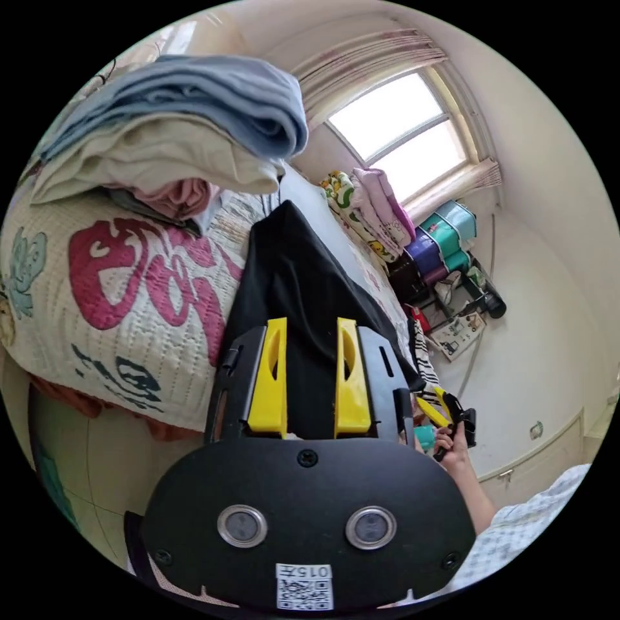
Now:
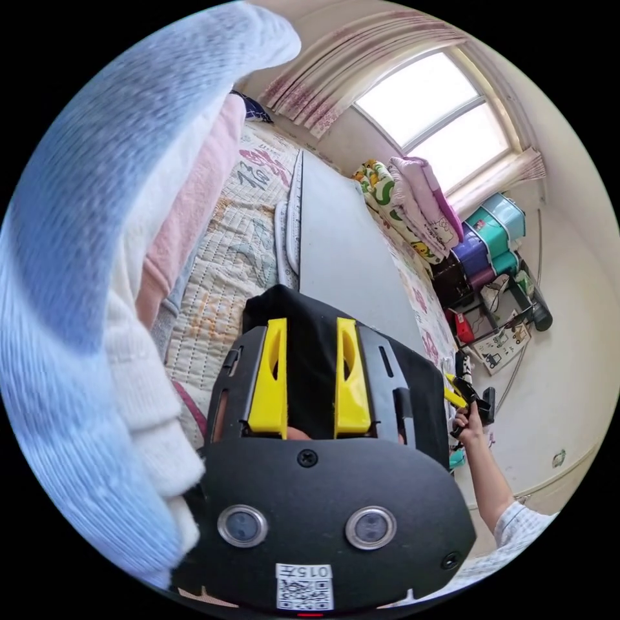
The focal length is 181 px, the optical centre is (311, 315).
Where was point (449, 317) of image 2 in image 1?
[406, 311]
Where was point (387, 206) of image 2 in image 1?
[347, 209]
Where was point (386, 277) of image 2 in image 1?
[341, 250]
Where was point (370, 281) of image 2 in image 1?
[328, 246]
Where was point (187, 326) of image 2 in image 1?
[218, 224]
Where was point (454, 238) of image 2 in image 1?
[407, 237]
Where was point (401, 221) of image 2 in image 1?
[359, 222]
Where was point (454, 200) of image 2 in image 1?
[410, 207]
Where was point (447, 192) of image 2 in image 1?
[404, 200]
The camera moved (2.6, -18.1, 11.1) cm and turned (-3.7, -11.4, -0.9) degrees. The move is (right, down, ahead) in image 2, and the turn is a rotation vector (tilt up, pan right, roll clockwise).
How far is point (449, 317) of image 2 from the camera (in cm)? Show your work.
Match in image 1: (406, 311)
Lens distortion: too large to triangulate
Depth by eye ≈ 174.8 cm
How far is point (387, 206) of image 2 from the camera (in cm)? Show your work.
Match in image 1: (347, 209)
Lens distortion: too large to triangulate
Depth by eye ≈ 103.3 cm
